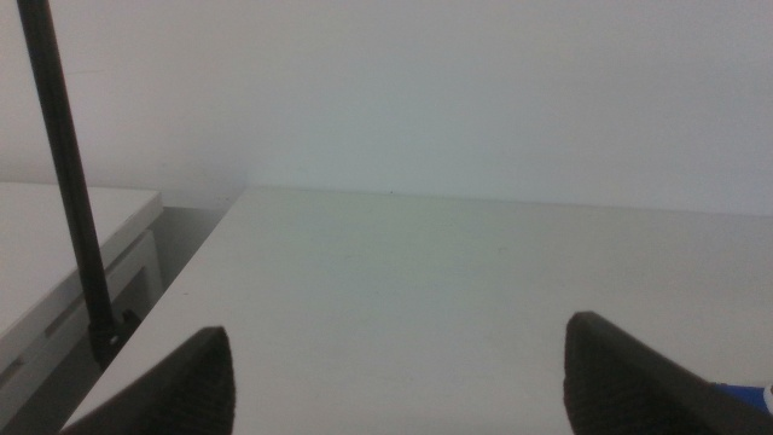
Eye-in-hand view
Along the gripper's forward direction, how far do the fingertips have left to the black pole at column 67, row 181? 12.3 in
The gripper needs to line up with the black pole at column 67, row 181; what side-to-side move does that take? left 10.0 in
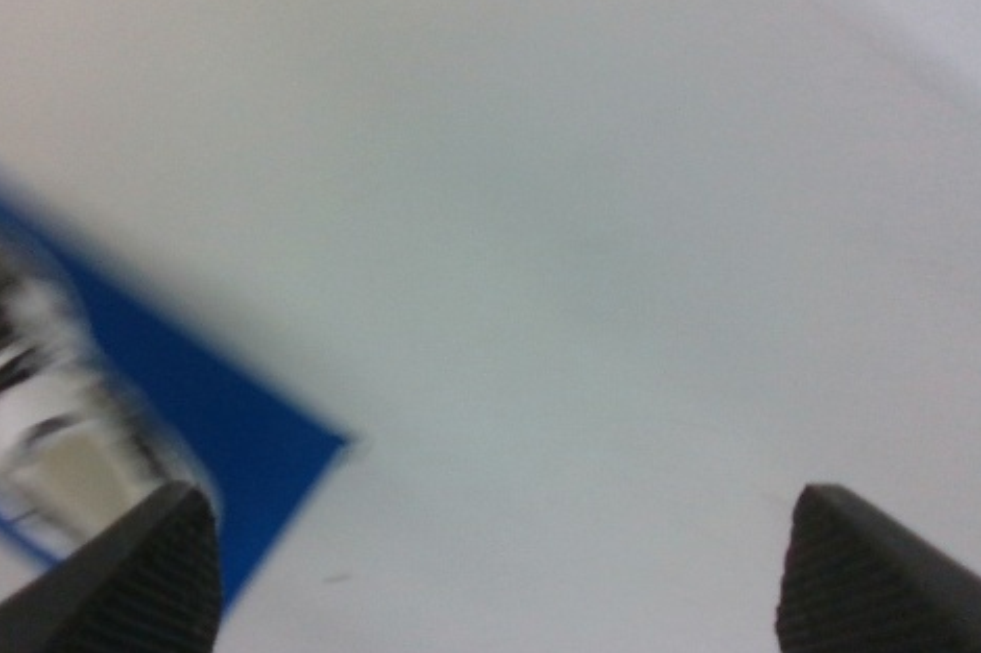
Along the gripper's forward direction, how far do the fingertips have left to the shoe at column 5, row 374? 6.9 in
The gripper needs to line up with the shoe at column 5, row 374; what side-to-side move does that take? left 5.9 in
